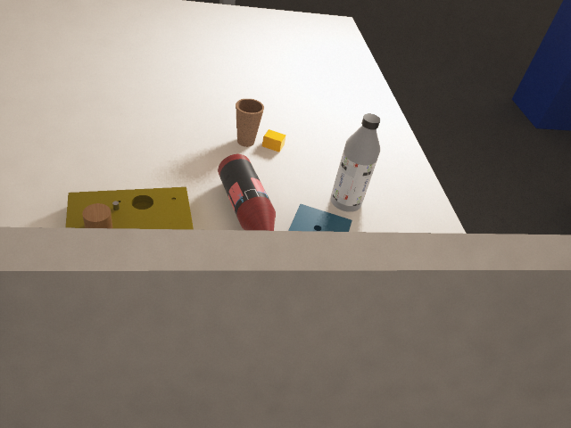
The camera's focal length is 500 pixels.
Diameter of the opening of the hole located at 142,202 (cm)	3.6 cm
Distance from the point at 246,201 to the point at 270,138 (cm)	24.3 cm
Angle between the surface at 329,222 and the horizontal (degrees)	0 deg
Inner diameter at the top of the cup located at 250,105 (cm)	5.0 cm
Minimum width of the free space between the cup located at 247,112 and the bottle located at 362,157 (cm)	19.6 cm
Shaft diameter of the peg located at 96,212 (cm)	4.1 cm
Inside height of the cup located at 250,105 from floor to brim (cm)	8.2 cm
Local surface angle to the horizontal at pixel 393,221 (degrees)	0 deg
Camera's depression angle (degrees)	43 deg
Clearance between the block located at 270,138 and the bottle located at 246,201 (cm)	11.1 cm
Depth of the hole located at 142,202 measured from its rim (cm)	1.6 cm
